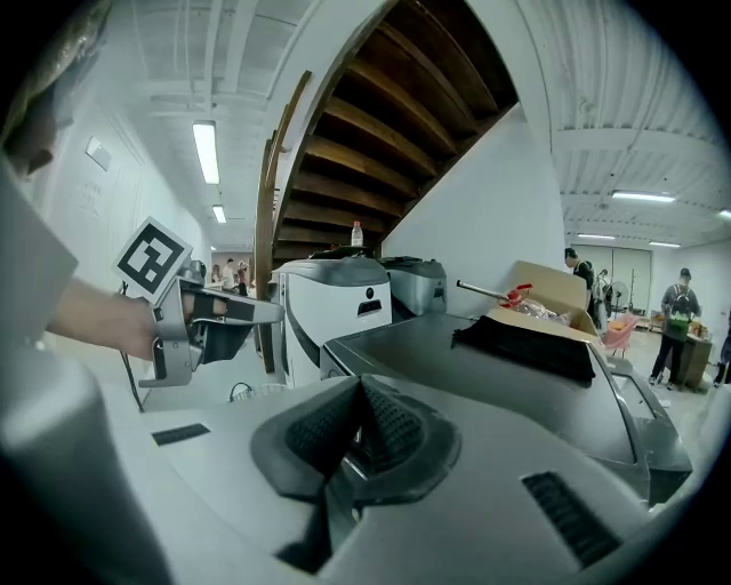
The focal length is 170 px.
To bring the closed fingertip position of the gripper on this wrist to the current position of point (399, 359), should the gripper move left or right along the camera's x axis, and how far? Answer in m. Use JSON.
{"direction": "right", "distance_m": 0.076}

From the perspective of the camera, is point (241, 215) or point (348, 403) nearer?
point (348, 403)

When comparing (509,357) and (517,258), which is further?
(517,258)

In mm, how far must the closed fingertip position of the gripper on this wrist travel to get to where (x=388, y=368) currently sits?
222

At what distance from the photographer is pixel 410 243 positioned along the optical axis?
5.809 feet

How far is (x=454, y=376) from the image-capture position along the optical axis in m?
0.268

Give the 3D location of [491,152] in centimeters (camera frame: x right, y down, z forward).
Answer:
(106.6, -116.9, 103.3)

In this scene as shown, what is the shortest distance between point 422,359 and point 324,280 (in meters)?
0.482

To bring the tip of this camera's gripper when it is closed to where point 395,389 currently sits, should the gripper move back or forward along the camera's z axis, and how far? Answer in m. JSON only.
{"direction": "back", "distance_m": 0.019}

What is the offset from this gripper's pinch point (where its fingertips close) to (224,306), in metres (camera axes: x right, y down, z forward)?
(-0.145, -0.035, 0.048)

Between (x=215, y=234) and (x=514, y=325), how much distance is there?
530.2cm

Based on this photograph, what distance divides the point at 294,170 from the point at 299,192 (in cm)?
19.2

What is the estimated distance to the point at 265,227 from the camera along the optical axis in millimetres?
1407

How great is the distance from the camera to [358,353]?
359 millimetres

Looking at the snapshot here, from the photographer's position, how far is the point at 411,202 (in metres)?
1.654

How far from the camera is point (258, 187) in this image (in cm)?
131.5

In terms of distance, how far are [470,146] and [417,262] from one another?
1177mm

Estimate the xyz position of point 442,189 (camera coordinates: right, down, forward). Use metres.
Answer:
(0.725, -0.957, 1.417)

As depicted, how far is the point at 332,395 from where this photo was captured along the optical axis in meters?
0.083

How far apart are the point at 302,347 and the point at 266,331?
0.957m

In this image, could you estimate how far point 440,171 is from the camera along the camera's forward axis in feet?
4.463

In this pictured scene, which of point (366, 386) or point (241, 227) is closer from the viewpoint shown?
point (366, 386)

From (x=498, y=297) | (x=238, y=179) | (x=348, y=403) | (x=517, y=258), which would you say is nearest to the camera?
(x=348, y=403)

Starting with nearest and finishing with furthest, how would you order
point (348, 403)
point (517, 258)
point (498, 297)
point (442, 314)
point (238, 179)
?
1. point (348, 403)
2. point (442, 314)
3. point (498, 297)
4. point (517, 258)
5. point (238, 179)

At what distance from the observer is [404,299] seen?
1.242 meters

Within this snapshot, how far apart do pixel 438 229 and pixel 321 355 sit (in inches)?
61.91

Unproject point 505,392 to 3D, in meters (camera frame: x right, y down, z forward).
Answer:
(0.220, 0.161, 0.204)
